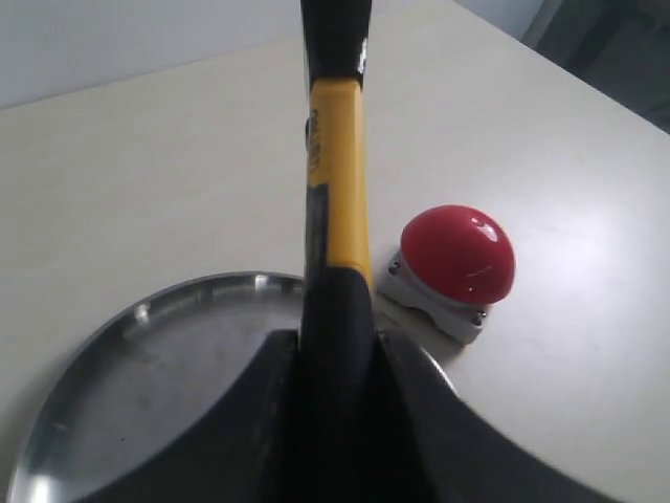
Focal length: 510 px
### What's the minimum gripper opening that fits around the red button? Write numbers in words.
eight centimetres

